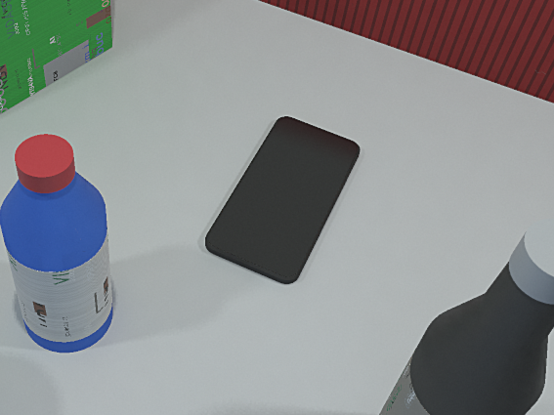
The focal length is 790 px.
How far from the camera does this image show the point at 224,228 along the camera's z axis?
581 mm

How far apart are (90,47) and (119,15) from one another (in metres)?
0.068

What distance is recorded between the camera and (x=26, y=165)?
399 mm

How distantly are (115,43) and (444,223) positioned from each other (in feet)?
1.067

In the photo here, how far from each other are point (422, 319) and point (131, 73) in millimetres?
321

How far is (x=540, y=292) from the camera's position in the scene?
31.9 cm

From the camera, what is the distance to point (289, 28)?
0.744 m

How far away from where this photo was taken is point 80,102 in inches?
25.70

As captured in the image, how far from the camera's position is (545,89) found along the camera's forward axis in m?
0.995

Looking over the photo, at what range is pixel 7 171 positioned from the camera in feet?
1.963

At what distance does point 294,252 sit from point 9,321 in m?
0.204

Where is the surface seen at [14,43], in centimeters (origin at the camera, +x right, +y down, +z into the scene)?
(-20.1, -12.6, 59.8)

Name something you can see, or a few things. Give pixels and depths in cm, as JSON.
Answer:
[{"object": "bottle", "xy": [490, 348], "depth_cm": 35.4}, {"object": "phone", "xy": [283, 200], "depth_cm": 60.4}]

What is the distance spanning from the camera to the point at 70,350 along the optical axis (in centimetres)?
51.0

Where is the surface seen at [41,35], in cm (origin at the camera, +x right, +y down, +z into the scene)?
(-18.5, -13.6, 61.7)
